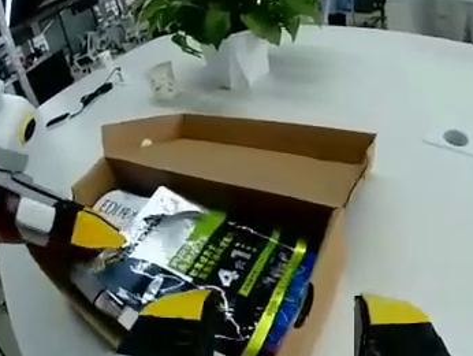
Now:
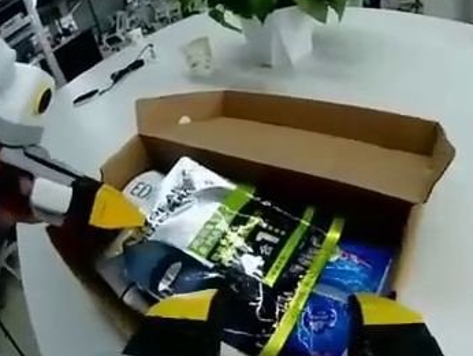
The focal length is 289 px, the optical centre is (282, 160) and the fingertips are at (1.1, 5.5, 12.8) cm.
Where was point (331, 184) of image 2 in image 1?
[271, 196]
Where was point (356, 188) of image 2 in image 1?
[289, 198]
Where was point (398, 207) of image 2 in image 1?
[322, 213]
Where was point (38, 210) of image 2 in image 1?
[24, 229]
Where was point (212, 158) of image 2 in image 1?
[171, 177]
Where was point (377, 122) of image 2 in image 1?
[317, 137]
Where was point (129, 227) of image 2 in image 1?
[110, 247]
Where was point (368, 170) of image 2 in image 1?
[303, 181]
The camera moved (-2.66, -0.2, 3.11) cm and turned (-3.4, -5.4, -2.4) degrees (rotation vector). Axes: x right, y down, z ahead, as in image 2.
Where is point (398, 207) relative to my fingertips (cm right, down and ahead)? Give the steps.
Same point in image 1: (322, 213)
Lens distortion: too large to triangulate
Depth ≈ 17.1 cm
Right of the camera ≈ 7.3 cm
Down from the camera ≈ 3.0 cm
Offset = (right, down, depth) - fingertips = (7.3, 3.0, 17.1) - (1.1, 5.5, 12.8) = (6.2, -2.5, 4.3) cm
Is that point where the fingertips would close? no
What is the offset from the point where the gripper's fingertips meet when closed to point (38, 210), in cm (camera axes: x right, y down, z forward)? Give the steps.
Same point in image 1: (24, 229)
Lens distortion: too large to triangulate
Depth ≈ 14.7 cm
Right of the camera ≈ -17.1 cm
Down from the camera ≈ 3.5 cm
Offset = (right, down, depth) - fingertips = (-17.1, 3.5, 14.7) - (1.1, 5.5, 12.8) = (-18.2, -2.0, 1.9) cm
Is that point where the fingertips would close? no
